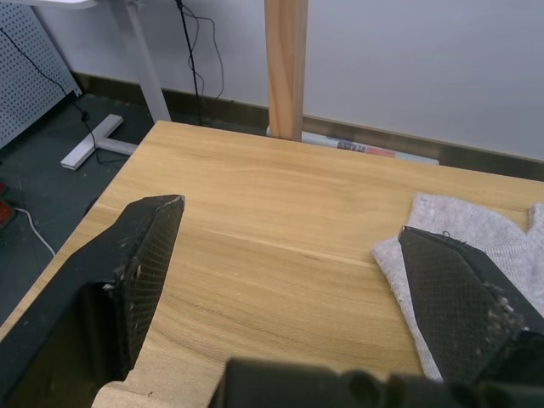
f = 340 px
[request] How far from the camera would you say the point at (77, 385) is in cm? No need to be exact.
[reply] 6 cm.
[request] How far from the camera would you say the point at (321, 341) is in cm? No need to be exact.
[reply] 22 cm.
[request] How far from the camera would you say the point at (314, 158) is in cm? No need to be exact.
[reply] 33 cm.
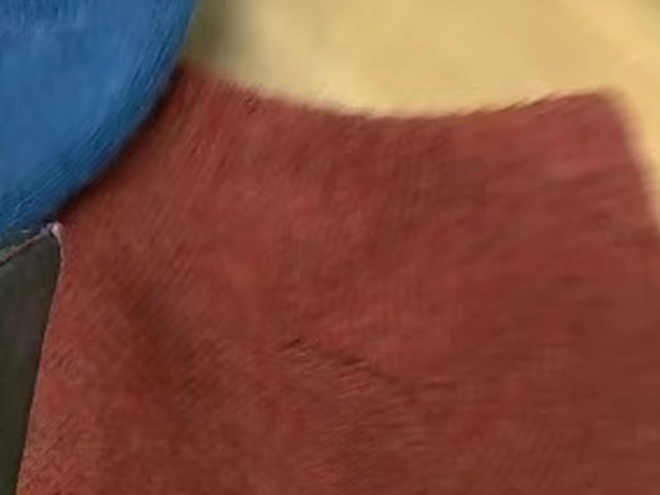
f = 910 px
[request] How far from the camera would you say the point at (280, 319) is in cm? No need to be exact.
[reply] 14 cm.
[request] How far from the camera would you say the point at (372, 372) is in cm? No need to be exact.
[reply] 14 cm.
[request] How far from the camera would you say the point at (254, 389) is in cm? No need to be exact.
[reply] 14 cm.
